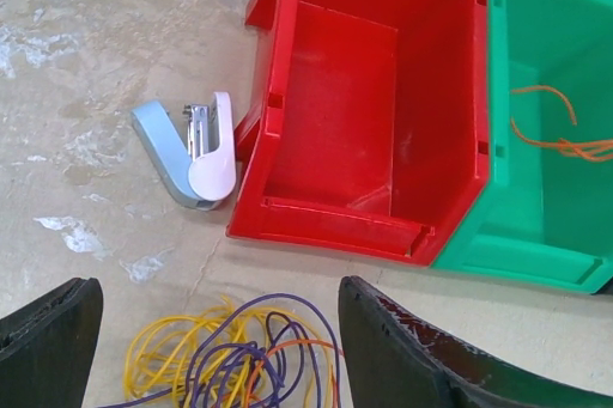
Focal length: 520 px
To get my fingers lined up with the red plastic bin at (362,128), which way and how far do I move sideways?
84 millimeters right
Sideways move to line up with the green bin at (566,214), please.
224 millimeters right
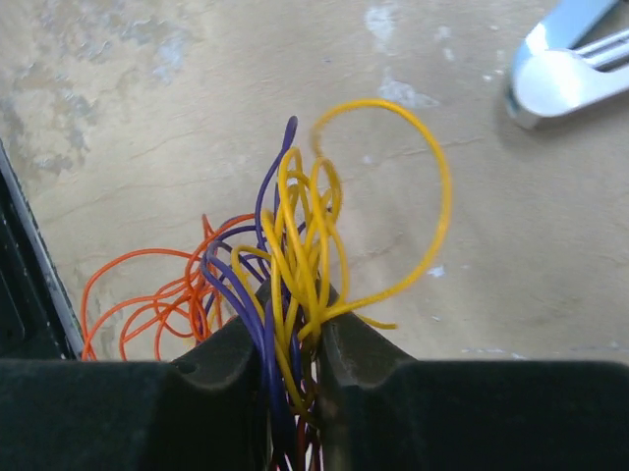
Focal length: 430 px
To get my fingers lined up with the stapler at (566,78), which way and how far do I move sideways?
100 millimeters right
